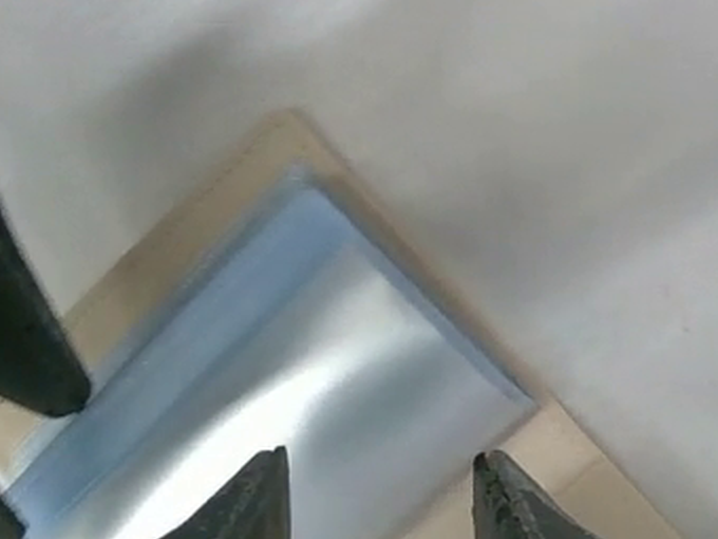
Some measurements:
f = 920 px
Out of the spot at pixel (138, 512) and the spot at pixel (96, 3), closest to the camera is the spot at pixel (138, 512).
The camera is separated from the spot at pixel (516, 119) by 19.4 cm.
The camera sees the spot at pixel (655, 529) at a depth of 18.1 cm.
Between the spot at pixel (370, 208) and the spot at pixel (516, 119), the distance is 3.6 cm.
